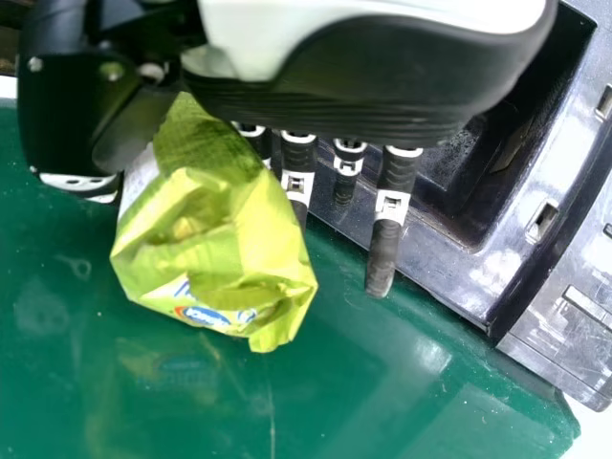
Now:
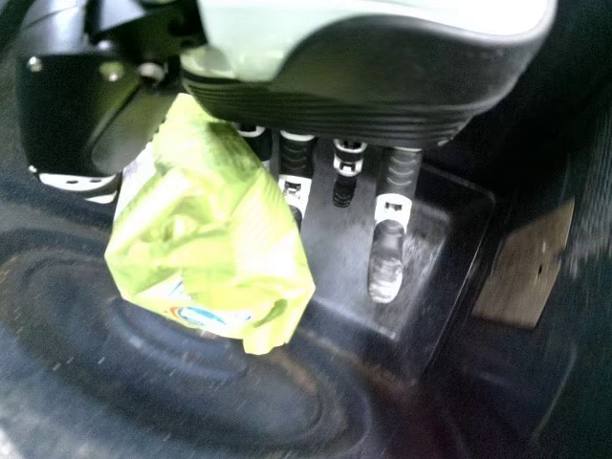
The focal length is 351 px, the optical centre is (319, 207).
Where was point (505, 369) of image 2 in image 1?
[496, 184]
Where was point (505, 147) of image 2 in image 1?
[522, 78]
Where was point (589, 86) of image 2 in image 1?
[556, 61]
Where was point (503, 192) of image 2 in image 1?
[523, 103]
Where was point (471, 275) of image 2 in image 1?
[497, 151]
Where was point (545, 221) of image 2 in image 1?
[527, 122]
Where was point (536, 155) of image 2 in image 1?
[538, 86]
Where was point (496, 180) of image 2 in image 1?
[519, 95]
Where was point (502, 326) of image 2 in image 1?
[500, 169]
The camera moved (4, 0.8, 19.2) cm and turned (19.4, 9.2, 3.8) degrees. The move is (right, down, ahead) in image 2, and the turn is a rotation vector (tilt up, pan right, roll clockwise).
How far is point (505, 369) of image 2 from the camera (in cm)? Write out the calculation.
Same point in image 1: (496, 184)
Lens distortion: too large to triangulate
Estimated depth ≈ 12.2 cm
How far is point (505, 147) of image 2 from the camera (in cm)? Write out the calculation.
Same point in image 1: (522, 78)
Lens distortion: too large to triangulate
Estimated depth ≈ 21.7 cm
